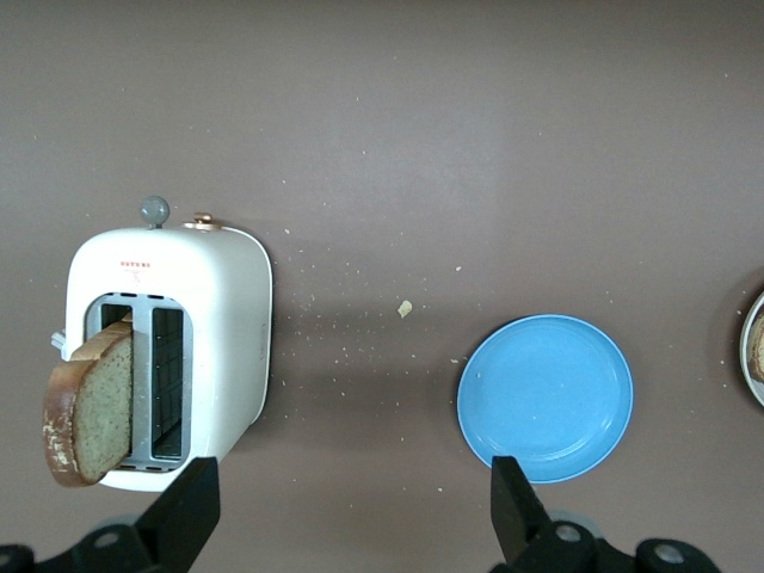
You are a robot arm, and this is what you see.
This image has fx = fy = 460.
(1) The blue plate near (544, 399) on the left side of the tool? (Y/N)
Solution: N.
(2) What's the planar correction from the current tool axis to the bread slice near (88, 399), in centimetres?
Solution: Left 19.9 centimetres, then down 2.7 centimetres.
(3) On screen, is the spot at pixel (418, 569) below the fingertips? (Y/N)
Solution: Y.
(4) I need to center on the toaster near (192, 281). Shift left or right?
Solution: Left.
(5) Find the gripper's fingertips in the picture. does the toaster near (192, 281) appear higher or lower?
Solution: Higher.
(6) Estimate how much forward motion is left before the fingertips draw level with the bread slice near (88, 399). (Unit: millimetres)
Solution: 156 millimetres.
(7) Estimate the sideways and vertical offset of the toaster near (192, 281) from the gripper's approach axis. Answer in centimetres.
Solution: Left 14.2 centimetres, then up 5.3 centimetres.
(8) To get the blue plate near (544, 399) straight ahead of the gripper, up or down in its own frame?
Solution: Down.
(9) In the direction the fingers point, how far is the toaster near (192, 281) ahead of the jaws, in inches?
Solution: 8.0 inches.
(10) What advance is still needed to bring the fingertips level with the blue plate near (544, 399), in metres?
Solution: 0.363 metres.
